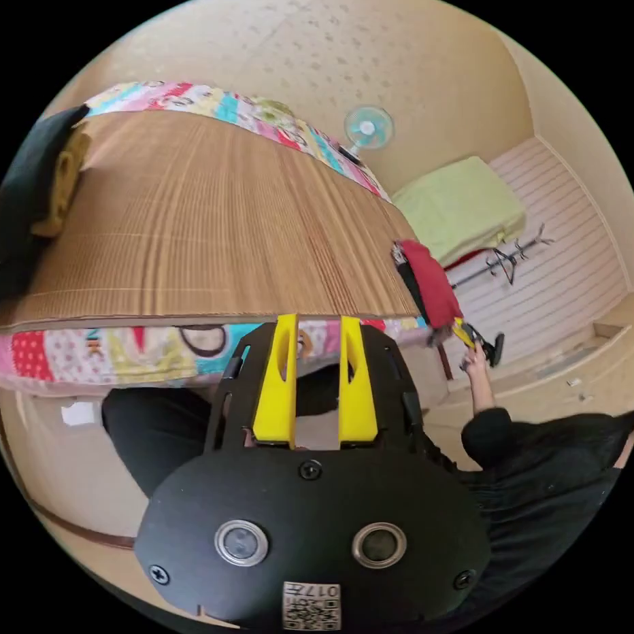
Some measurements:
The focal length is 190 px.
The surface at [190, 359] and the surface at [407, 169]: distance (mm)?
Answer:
2739 millimetres
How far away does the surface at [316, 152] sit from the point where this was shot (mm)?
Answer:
937 millimetres
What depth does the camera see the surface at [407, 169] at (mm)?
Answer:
1775 millimetres
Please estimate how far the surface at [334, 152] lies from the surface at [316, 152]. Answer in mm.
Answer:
323 millimetres
